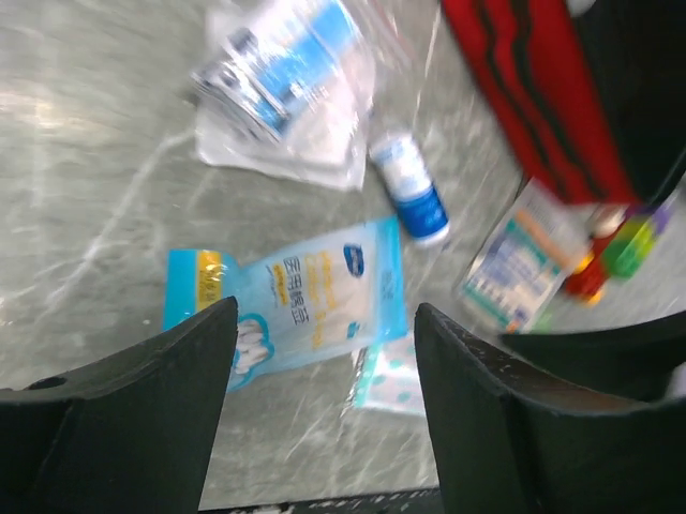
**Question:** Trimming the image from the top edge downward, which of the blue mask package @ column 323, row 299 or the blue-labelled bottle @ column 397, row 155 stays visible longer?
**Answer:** The blue mask package

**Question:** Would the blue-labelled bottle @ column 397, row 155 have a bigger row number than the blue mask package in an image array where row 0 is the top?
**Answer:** No

